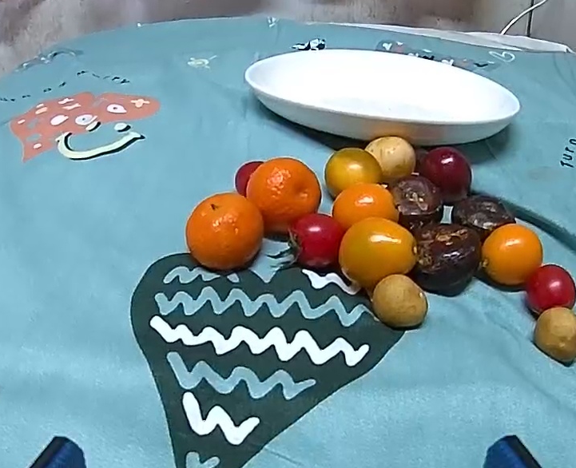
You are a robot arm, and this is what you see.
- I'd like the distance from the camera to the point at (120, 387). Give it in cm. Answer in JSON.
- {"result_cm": 20.4}
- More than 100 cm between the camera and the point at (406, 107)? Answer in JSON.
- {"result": false}
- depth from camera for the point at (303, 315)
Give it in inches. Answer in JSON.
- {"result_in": 9.5}
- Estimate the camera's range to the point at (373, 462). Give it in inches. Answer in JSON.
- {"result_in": 6.7}
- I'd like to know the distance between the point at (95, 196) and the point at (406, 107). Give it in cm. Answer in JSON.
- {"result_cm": 30.5}
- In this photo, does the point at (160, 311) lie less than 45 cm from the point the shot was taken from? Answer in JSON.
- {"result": true}
